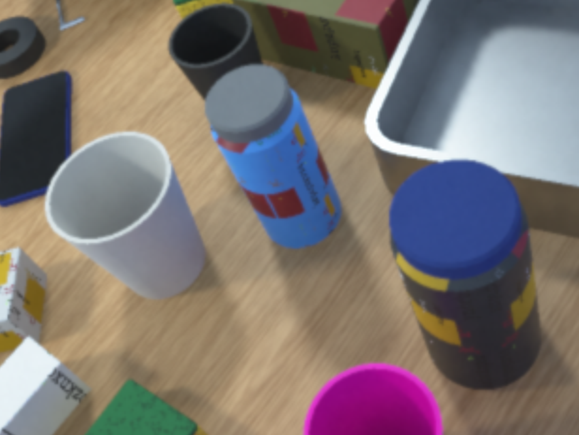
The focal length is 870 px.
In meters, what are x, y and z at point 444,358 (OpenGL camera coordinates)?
(0.092, -0.083, -0.518)

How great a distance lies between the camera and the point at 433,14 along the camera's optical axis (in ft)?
2.195

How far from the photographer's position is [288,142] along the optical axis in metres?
0.547

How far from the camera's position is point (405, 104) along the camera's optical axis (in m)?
0.654

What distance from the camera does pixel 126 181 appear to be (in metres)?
0.643

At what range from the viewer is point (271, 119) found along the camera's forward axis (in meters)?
0.528

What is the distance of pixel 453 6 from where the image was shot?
0.708 metres

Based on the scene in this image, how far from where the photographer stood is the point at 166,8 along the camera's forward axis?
83.9 centimetres

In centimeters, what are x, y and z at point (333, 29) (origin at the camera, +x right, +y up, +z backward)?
(3.4, 14.5, -66.7)

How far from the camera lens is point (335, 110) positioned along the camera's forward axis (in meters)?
0.705

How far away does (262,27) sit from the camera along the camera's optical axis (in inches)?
28.26
